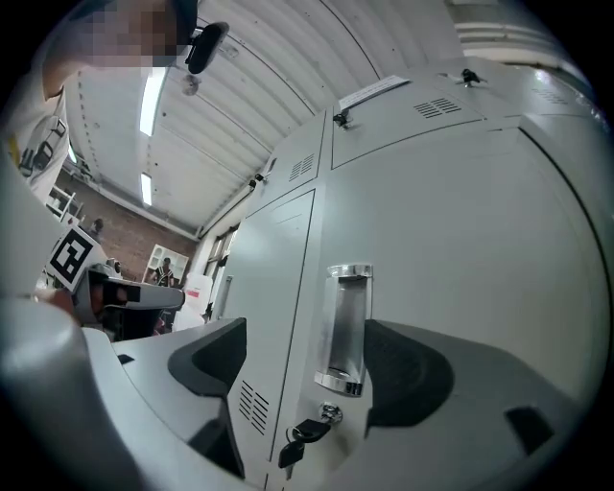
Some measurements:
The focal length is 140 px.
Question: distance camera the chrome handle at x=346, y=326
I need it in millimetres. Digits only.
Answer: 115

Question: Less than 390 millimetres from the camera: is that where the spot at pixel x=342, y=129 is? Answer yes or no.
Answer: Yes.

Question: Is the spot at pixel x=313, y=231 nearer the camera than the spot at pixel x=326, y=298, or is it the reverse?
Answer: spot at pixel x=326, y=298

